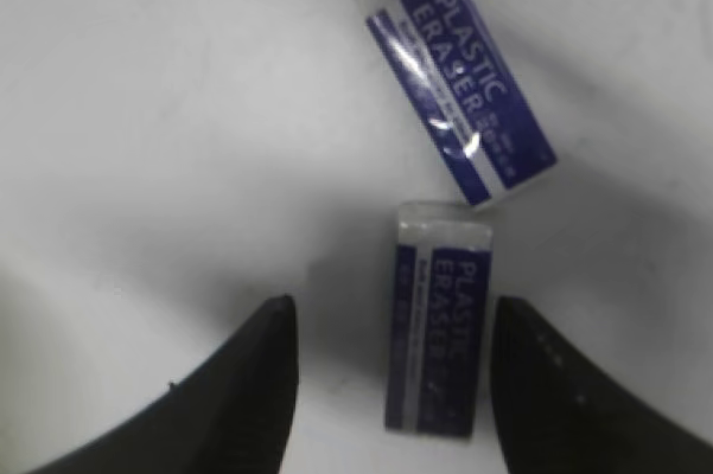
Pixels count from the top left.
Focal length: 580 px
Query: Relative to the gripper, how far over to the left or right is the blue-sleeved plastic eraser near 439,330?
Result: 1.0 centimetres right
Query: Estimate the vertical offset, in the tool frame, from the end-effector axis to the blue-sleeved plastic eraser near 439,330.
Result: 0.2 centimetres up
Query: What is the depth value of the blue-sleeved plastic eraser near 439,330?
A) 6.5 centimetres
B) 12.4 centimetres
Result: B
